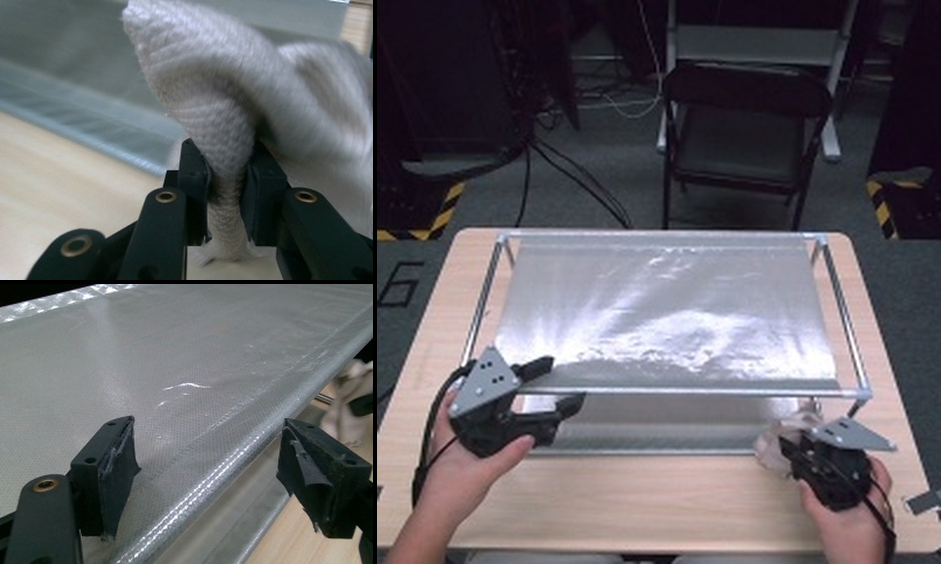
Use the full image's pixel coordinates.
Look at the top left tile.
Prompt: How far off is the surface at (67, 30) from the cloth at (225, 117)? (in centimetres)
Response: 30 cm.

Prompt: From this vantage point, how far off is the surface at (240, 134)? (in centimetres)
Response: 8 cm.

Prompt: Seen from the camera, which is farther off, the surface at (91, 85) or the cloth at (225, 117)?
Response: The surface at (91, 85).

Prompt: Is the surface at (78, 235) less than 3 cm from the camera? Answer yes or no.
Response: No.

